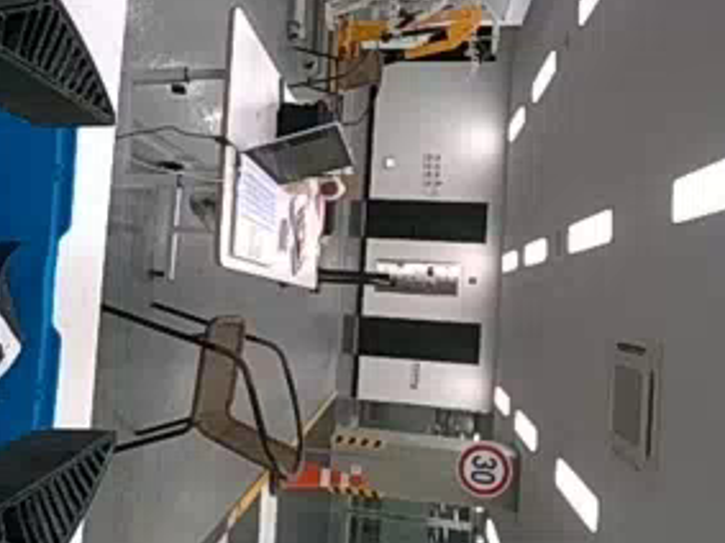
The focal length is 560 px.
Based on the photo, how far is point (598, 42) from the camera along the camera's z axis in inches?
218.56

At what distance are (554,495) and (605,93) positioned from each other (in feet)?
13.13

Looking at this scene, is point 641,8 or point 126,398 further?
point 641,8

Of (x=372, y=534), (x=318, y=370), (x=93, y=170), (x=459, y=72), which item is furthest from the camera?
(x=372, y=534)

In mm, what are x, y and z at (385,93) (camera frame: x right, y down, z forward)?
(331, -2740, 8620)

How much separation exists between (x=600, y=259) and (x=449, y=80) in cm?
451.8

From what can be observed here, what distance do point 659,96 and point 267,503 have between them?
4.36 meters

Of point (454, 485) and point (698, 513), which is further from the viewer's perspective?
point (454, 485)

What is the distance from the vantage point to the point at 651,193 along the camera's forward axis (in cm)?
414.9

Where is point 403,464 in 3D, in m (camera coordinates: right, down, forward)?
(0.554, 2.717, 7.852)

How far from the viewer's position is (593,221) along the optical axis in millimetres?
5333

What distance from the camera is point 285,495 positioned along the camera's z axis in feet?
17.47

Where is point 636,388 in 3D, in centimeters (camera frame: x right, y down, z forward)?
(190.2, 81.7, 404.0)

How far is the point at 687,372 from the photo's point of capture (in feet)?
11.37

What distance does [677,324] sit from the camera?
3632 mm

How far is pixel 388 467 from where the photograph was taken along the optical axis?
786.3 centimetres

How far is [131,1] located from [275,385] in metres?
3.60

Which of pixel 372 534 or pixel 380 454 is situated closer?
pixel 380 454

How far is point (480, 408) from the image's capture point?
9441 millimetres

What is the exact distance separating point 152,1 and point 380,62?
2.77 metres

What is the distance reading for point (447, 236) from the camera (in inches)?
357.53

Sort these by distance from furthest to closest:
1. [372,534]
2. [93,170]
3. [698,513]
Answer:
[372,534], [698,513], [93,170]

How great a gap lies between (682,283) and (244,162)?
3.28 m
